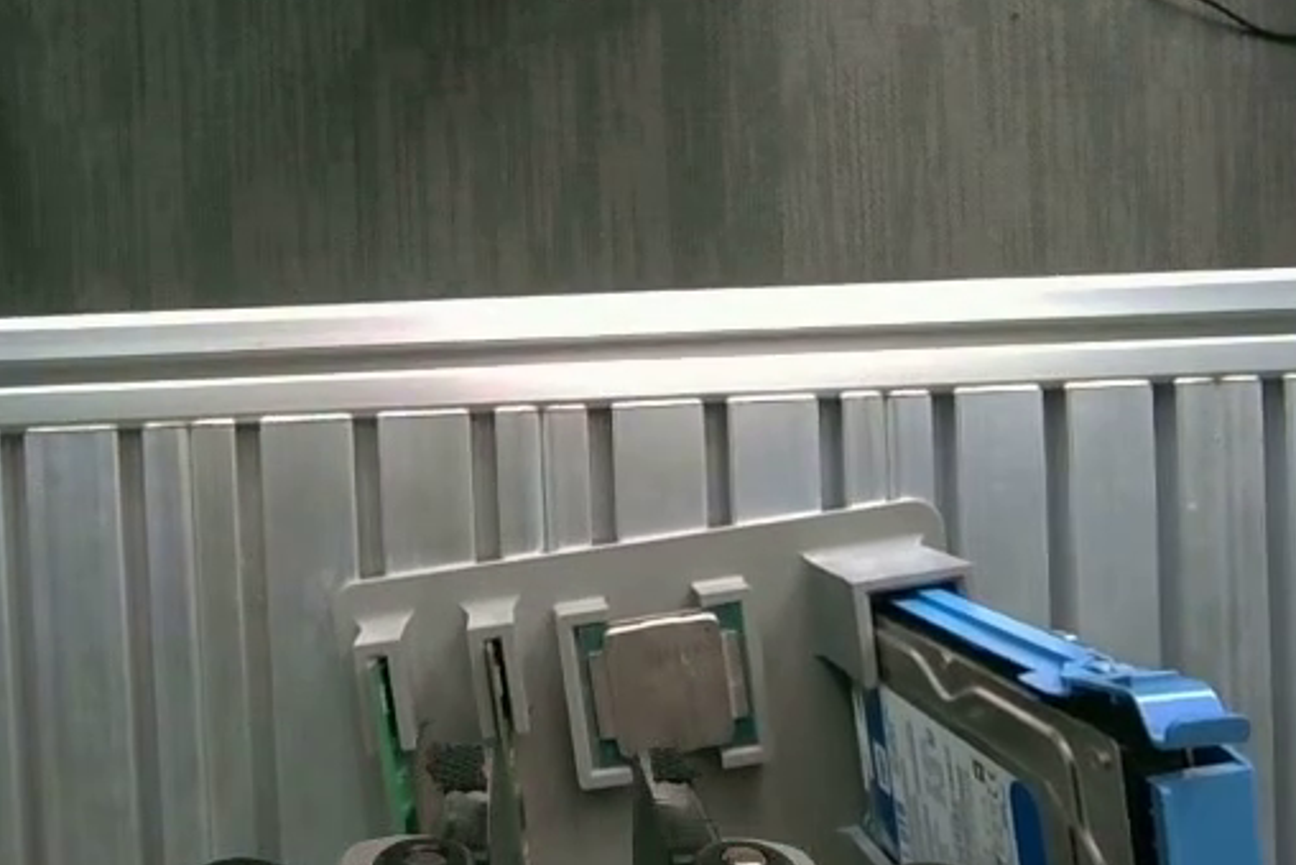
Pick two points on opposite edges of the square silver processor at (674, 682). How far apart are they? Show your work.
Actual span ~ 4.6 cm
Edge pixels: (595, 695), (737, 673)
Apparent span = sqrt((737 - 595)**2 + (695 - 673)**2) = 144 px
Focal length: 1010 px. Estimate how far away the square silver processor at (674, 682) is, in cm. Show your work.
Depth = focal length * actual span / apparent span = 1010 * 4.6 / 144 = 32.3 cm
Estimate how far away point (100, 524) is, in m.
0.34
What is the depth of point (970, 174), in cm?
120.5
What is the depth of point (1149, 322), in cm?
35.1
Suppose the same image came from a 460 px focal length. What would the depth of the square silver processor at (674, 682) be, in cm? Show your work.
Depth = focal length * actual span / apparent span = 460 * 4.6 / 144 = 14.7 cm
